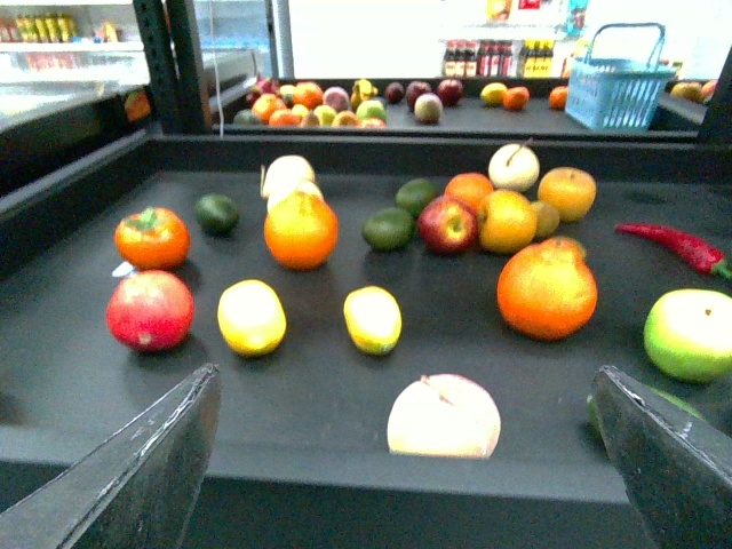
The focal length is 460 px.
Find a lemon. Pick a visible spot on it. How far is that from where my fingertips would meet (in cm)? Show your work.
Where the fingertips would meet: pixel (401, 382), depth ≈ 10.0 cm
Lemon: pixel (373, 320), depth ≈ 45.6 cm
Forward = object depth − fingertip depth = 45.6 − 10.0 = 35.6 cm
Right of the fingertips ≈ 0.0 cm
Down from the fingertips ≈ 1.8 cm
Straight-line distance = √(forward² + right² + down²) = √(35.6² + 0.0² + 1.8²) = 35.6 cm
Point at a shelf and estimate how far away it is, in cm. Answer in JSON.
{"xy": [296, 400], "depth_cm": 41.4}
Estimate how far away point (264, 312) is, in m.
0.45
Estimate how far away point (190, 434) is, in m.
0.09
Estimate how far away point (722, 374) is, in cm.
40.7
